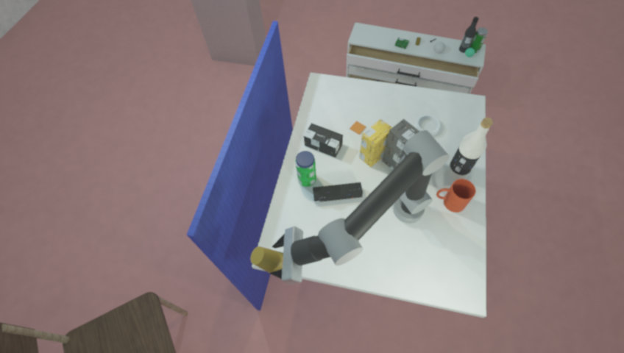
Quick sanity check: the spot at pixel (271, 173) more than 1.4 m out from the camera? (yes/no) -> yes
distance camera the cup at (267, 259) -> 1.00 m
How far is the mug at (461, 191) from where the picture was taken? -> 1.31 m
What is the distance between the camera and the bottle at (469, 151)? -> 1.20 m
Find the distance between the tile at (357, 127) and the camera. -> 1.49 m
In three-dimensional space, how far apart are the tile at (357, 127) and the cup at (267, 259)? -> 0.71 m
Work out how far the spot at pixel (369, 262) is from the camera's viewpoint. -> 1.22 m
